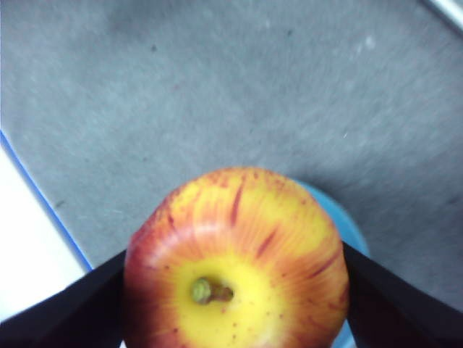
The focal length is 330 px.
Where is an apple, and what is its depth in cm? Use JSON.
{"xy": [236, 261], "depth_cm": 8.5}
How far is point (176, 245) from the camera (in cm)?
8.6
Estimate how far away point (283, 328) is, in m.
0.084
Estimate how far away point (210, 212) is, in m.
0.086
